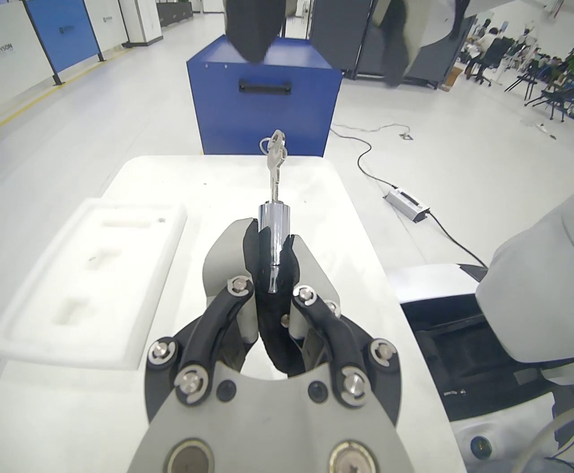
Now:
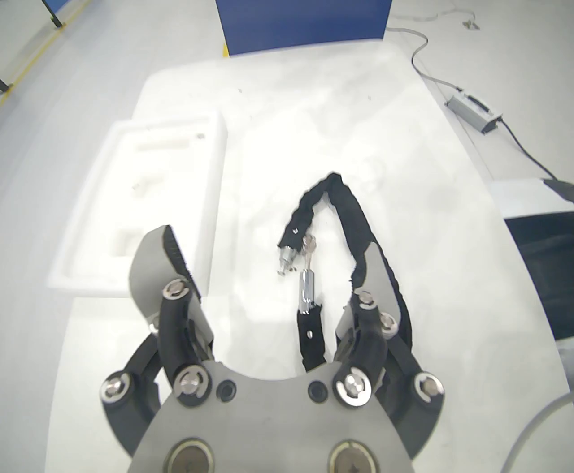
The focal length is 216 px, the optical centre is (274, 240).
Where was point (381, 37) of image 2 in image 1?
[321, 155]
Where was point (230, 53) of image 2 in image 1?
[204, 154]
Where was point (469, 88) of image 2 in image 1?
[402, 186]
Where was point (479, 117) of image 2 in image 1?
[410, 209]
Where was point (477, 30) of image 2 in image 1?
[411, 140]
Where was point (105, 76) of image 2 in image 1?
[92, 138]
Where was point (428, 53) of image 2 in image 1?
[371, 157]
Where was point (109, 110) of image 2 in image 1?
[88, 168]
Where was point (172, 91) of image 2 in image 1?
[147, 176]
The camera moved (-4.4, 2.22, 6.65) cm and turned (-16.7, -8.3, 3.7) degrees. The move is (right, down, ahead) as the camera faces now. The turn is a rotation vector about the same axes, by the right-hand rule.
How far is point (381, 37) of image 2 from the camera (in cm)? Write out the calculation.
Same point in image 1: (321, 155)
Lens distortion: too large to triangulate
Depth by eye ≈ 51.1 cm
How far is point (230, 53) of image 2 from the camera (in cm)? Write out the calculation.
Same point in image 1: (204, 154)
Lens distortion: too large to triangulate
Depth by eye ≈ 55.4 cm
